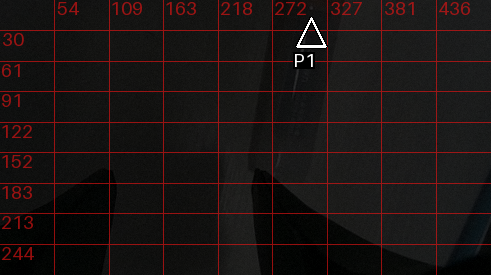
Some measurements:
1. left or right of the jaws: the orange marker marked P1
right
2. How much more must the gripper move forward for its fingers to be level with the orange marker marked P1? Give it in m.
about 0.059 meters
